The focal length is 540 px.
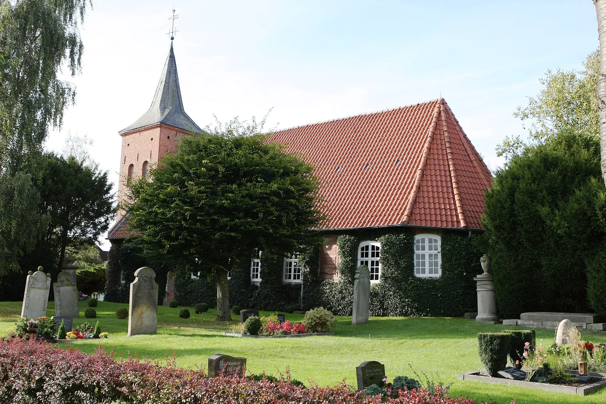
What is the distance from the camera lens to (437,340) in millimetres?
14055

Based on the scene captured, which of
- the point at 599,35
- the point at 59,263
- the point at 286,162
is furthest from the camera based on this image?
the point at 59,263

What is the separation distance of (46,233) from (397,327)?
75.4ft

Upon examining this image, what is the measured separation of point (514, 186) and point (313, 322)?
7.80m

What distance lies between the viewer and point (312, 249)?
2408cm

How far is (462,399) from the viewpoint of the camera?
19.5 ft

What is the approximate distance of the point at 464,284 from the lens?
2064 cm

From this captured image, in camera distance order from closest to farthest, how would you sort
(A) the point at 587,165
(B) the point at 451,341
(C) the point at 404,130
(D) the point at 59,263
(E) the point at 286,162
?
(B) the point at 451,341 < (A) the point at 587,165 < (E) the point at 286,162 < (C) the point at 404,130 < (D) the point at 59,263

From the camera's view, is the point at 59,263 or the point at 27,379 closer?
the point at 27,379

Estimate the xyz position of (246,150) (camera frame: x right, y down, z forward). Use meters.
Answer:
(-2.01, -1.84, 19.14)

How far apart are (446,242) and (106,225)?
23.8 meters

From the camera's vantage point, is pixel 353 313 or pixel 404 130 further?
pixel 404 130

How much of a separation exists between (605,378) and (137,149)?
33.5 meters

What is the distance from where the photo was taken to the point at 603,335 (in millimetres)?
13594

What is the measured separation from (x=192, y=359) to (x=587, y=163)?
43.1ft

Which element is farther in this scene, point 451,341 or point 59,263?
point 59,263

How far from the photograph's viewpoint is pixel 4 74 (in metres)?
19.8

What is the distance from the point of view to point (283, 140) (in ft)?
103

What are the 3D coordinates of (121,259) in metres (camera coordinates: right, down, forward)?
(-10.93, 3.46, 32.47)

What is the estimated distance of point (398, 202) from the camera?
22.0 meters

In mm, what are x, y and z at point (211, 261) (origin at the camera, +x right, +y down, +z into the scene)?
(-3265, 2116, 19281)

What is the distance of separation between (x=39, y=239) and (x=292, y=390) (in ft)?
72.1

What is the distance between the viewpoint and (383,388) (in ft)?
22.4
